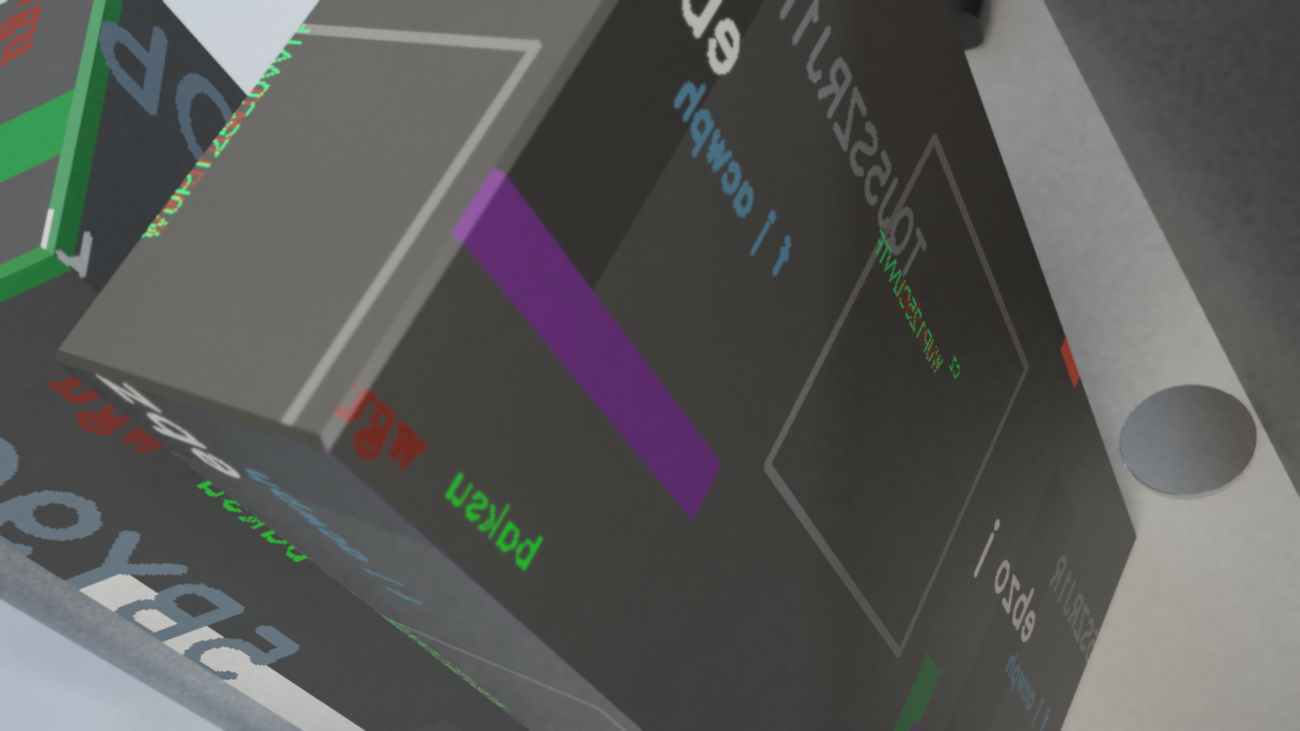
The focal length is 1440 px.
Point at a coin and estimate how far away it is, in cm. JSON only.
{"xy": [1189, 442], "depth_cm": 26.9}
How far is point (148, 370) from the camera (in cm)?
11.8
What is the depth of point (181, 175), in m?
0.155
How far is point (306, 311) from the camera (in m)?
0.114
